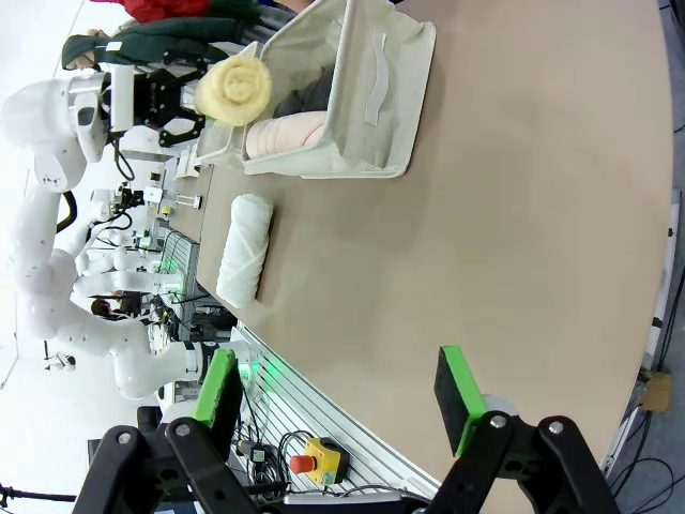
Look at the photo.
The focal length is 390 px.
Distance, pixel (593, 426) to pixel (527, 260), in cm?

approx. 15.4 cm

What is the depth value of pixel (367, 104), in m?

approx. 0.409 m

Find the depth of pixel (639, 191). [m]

approx. 0.234 m

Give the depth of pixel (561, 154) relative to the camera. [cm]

approx. 29.3 cm

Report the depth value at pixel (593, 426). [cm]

approx. 24.0 cm

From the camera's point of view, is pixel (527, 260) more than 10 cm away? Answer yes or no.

yes

